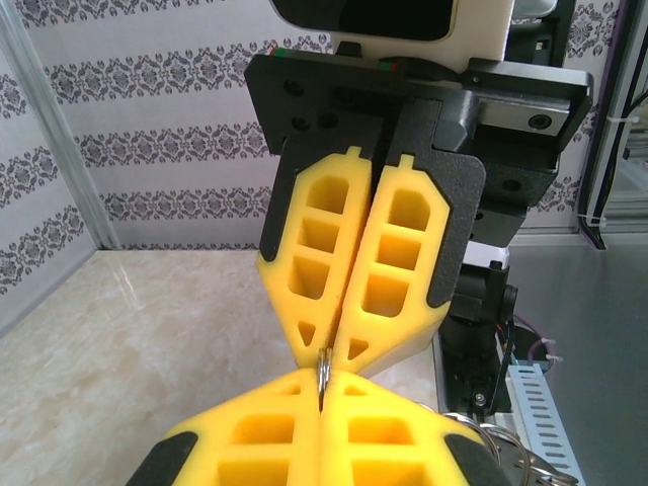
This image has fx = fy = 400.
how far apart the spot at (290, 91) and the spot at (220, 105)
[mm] 670 mm
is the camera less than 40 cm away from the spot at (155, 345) no
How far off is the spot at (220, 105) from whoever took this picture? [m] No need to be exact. 0.74 m
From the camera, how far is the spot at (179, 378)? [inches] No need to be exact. 22 in
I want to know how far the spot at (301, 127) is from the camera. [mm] 139 mm
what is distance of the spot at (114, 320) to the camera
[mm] 673 mm
